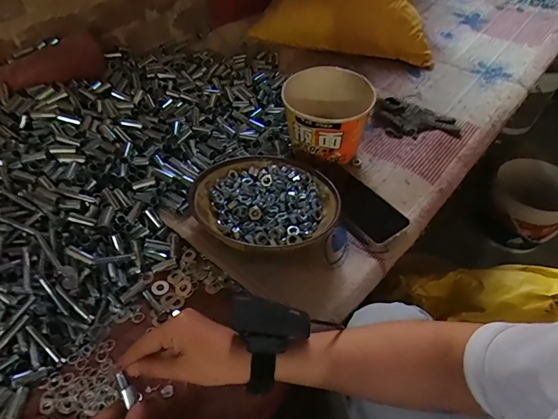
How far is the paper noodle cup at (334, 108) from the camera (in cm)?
64.5
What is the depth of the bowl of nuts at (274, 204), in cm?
54.9
